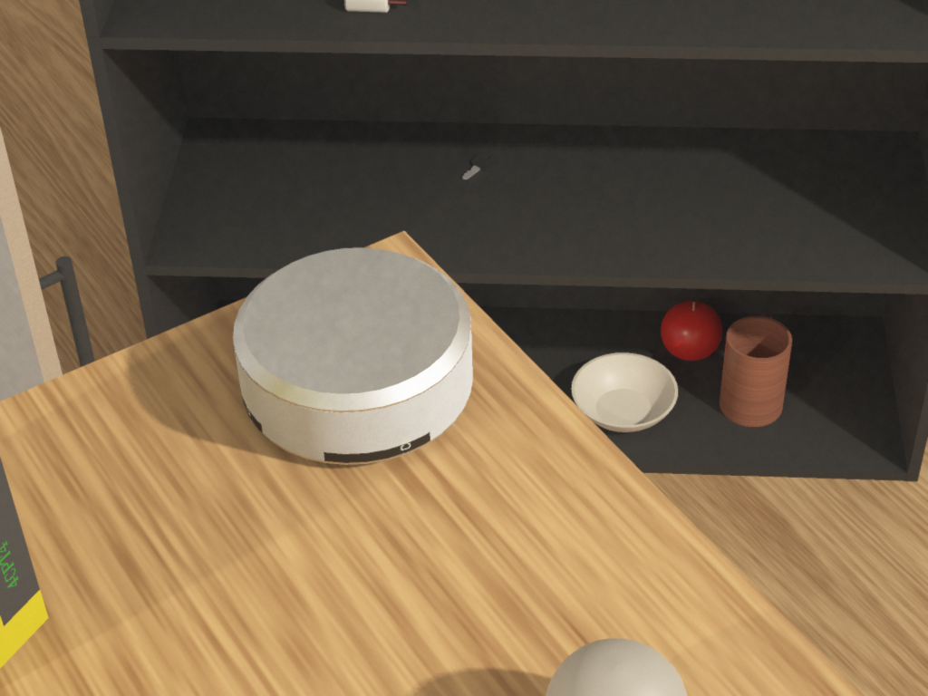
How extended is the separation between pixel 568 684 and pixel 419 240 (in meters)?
1.177

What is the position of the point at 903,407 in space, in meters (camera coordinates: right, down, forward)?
(0.450, 0.061, 1.805)

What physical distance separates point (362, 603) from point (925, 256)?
1.161 m

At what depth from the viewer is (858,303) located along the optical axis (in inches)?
76.11

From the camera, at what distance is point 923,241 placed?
1.648 m

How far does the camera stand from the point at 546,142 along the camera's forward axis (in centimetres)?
177.2

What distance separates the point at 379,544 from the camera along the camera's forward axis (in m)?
0.597

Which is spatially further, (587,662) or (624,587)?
(624,587)

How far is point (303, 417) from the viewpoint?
0.606 m

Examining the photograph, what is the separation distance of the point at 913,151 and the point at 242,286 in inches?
29.16

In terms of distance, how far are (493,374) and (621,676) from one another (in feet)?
0.580

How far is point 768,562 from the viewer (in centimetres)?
171.0

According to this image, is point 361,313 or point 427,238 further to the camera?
point 427,238

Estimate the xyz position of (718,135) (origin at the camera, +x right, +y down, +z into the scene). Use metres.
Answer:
(0.256, -0.214, 1.774)

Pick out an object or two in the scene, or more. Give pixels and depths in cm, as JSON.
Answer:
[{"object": "can", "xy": [354, 355], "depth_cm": 61.3}]

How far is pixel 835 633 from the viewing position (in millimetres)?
1647

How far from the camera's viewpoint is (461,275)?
5.354 ft

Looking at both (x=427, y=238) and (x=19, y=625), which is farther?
(x=427, y=238)
